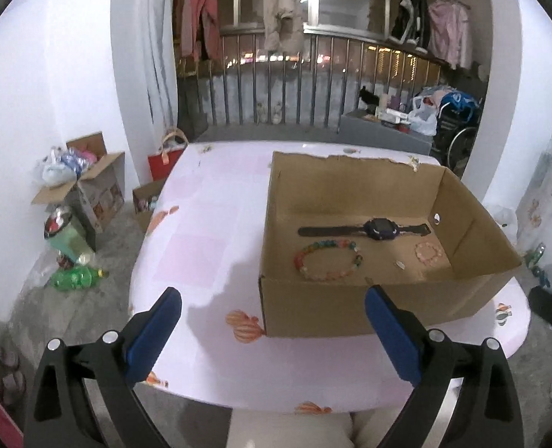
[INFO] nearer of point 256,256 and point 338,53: Point 256,256.
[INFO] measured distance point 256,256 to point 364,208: 19.3 centimeters.
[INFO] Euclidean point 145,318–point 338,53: 232.5 centimeters.
